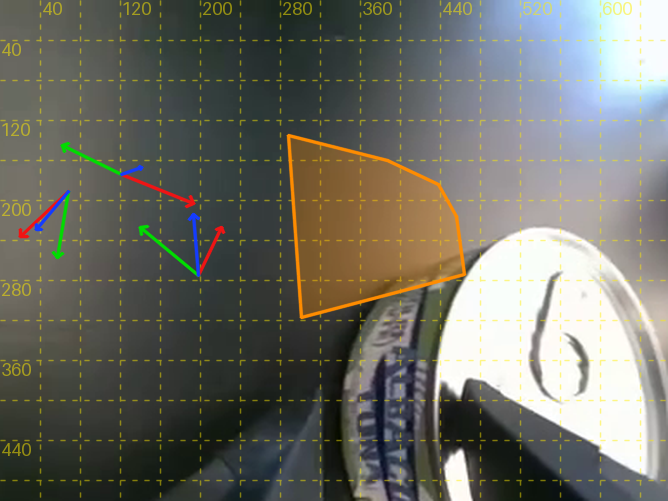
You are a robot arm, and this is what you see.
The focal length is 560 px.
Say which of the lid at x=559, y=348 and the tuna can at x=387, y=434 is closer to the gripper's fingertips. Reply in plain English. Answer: Of the lid at x=559, y=348 and the tuna can at x=387, y=434, the one the claw is nearest to is the tuna can.
